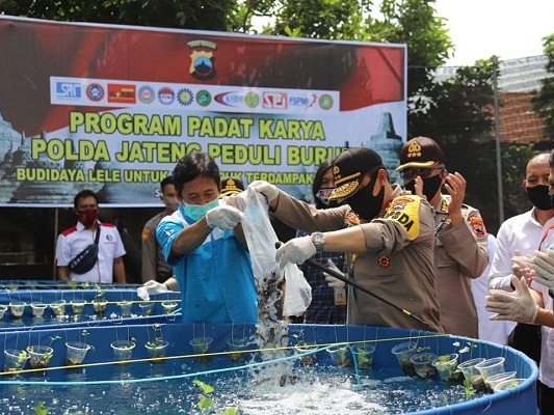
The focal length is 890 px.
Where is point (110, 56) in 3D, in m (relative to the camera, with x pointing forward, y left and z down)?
(8.17, 1.53, -1.39)

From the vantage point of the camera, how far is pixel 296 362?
12.7 ft

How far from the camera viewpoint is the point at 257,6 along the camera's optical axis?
1182 centimetres

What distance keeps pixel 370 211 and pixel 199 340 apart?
100cm

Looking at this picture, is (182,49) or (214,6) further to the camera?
(214,6)

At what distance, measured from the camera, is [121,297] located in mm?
6152

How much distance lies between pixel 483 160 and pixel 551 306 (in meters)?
5.66

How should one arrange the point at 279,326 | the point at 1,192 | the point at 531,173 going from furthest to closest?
the point at 1,192 → the point at 531,173 → the point at 279,326

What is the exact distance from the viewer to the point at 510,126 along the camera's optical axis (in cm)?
943

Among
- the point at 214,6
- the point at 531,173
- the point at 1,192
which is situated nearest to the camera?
the point at 531,173

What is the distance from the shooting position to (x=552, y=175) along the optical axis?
3.90m

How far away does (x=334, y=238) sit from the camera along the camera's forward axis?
3626mm

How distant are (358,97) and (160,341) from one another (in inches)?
208

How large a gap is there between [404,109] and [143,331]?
5436 millimetres

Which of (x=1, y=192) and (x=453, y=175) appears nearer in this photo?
(x=453, y=175)

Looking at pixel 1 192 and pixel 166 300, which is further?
pixel 1 192

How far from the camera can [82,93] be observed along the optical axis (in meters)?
8.04

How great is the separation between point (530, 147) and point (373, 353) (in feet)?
20.1

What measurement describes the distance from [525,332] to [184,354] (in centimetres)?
193

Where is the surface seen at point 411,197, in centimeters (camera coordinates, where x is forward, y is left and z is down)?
(385, -58, -4)

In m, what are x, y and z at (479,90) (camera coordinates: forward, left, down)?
(9.61, -2.19, -1.27)

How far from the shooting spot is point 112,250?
782 centimetres

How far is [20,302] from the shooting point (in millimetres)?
5950
